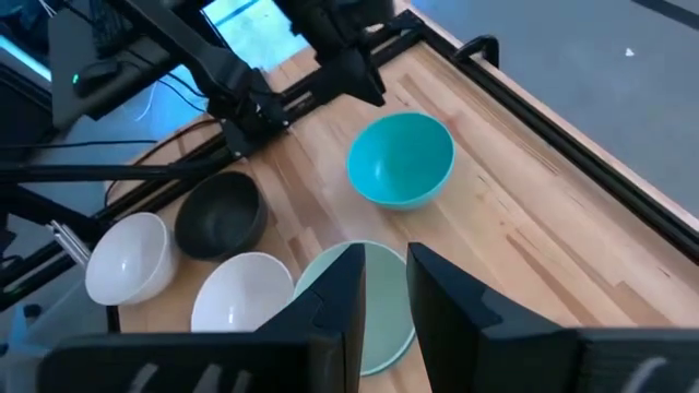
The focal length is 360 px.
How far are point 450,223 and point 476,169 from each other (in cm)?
9.5

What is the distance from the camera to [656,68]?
4.823 ft

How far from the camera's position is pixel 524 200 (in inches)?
19.35

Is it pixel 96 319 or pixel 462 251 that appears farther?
pixel 96 319

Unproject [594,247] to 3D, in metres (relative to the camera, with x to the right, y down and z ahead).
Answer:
(0.296, 0.062, 0.439)

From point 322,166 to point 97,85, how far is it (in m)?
0.664

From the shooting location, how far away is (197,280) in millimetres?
591

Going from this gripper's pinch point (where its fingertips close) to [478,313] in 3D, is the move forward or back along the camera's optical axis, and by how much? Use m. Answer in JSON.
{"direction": "back", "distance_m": 0.045}

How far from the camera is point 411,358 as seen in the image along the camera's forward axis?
1.446ft

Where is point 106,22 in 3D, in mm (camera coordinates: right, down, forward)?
(-688, -483, 971)

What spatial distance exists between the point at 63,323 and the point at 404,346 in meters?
2.052

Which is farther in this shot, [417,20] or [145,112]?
[145,112]

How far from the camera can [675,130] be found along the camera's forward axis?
4.374ft

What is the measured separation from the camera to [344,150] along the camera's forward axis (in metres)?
0.628

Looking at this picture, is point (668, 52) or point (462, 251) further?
point (668, 52)

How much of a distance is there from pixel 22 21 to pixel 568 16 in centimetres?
355.1

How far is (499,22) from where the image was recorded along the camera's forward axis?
185.1 cm

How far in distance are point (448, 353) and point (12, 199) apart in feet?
2.406

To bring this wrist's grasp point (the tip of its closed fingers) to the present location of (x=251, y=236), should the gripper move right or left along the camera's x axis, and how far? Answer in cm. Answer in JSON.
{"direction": "left", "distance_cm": 16.2}

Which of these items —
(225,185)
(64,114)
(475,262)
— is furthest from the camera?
(64,114)

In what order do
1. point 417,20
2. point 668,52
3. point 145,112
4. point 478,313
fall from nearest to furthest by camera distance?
1. point 478,313
2. point 417,20
3. point 668,52
4. point 145,112

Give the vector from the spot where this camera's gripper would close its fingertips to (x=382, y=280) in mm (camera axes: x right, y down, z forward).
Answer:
(23, 84, 336)

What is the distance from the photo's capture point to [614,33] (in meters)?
1.609

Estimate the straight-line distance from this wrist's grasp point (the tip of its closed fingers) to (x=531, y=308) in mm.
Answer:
396

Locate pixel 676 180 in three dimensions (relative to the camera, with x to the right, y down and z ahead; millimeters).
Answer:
(1138, -61, 1253)

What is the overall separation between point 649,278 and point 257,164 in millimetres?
610

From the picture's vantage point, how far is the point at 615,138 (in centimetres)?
138.8
